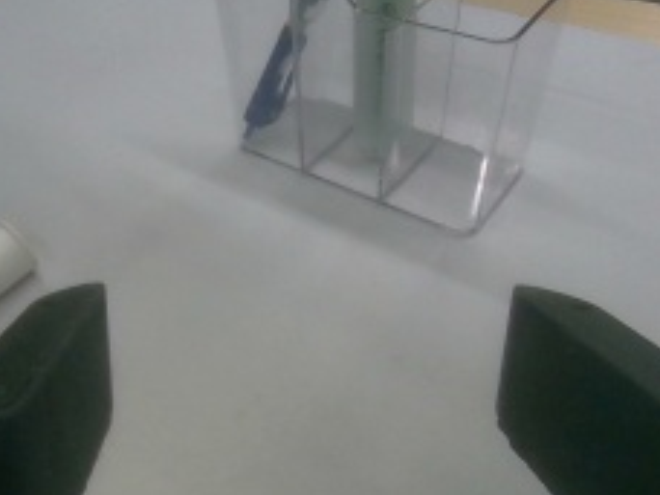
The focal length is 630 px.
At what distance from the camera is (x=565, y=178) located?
0.298m

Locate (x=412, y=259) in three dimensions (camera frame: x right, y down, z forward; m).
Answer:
(0.032, 0.005, 0.263)

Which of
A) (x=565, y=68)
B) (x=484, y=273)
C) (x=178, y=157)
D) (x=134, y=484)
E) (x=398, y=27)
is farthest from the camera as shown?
(x=565, y=68)

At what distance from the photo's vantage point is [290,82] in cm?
26.8

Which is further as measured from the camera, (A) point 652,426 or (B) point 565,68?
(B) point 565,68

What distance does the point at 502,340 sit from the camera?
0.768 feet

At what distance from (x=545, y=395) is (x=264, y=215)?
201mm

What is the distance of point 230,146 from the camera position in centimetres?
32.1

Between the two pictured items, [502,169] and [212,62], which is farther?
[212,62]

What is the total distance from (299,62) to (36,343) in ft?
0.676

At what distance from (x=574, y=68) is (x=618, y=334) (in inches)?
12.19

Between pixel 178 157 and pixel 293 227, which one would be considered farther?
pixel 178 157

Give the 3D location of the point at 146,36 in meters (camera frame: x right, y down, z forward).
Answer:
(-0.122, -0.139, 0.408)

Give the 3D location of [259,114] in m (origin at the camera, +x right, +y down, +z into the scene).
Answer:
(-0.034, -0.062, 0.295)

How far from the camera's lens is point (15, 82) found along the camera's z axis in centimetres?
37.1

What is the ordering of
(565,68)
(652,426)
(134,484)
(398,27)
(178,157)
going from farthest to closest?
(565,68), (178,157), (398,27), (134,484), (652,426)

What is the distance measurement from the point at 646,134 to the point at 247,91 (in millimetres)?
189

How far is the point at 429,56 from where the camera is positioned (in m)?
0.224

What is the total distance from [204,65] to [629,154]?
23.4cm

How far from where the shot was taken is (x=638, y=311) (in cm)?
24.4

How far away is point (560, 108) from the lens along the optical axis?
33.6 centimetres

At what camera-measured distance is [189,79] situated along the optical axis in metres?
0.368
